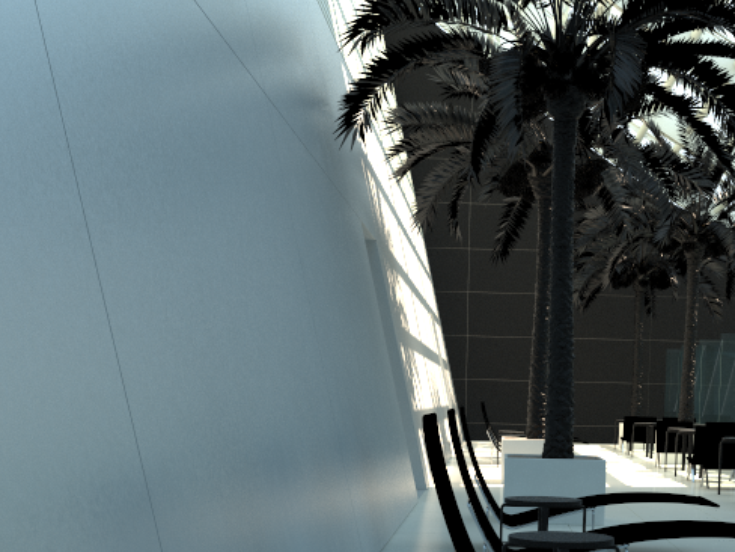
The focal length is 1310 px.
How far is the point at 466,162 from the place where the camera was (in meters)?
19.2

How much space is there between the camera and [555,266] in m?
13.4

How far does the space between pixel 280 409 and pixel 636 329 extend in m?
28.5

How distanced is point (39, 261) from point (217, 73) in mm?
3954

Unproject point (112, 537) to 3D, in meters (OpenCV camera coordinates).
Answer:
(-0.71, 0.72, 3.67)

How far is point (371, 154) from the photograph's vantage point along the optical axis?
20.6 meters

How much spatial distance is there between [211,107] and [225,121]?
34cm

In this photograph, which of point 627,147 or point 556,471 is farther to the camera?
point 627,147

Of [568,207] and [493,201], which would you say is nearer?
[568,207]

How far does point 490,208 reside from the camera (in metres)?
38.3

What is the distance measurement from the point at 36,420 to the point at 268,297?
4.16 m

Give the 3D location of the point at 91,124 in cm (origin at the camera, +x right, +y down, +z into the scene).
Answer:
(-89, -47, 459)

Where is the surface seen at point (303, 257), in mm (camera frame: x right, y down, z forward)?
(-437, -114, 9442)

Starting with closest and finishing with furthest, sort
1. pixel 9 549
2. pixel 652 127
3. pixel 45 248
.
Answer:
1. pixel 9 549
2. pixel 45 248
3. pixel 652 127

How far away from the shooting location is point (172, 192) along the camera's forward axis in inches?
220

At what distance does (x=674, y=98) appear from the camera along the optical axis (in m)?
14.2

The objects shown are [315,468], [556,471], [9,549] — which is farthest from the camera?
[556,471]

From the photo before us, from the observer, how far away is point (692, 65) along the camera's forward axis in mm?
13191

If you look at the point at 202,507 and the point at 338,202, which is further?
the point at 338,202

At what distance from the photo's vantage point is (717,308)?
1335 inches

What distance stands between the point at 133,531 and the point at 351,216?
10627 mm

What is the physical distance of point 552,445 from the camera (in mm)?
13209

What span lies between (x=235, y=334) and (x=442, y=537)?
5560 millimetres
